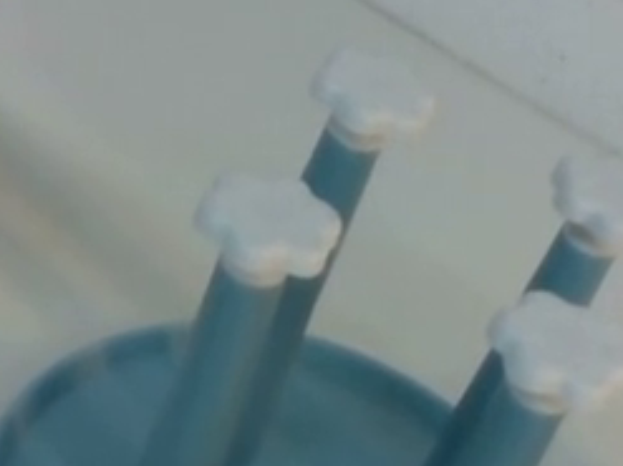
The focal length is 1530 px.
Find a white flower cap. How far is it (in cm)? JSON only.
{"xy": [273, 227], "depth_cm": 32.7}
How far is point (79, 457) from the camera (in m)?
0.456
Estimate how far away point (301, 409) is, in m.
0.502
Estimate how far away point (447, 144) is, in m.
0.655
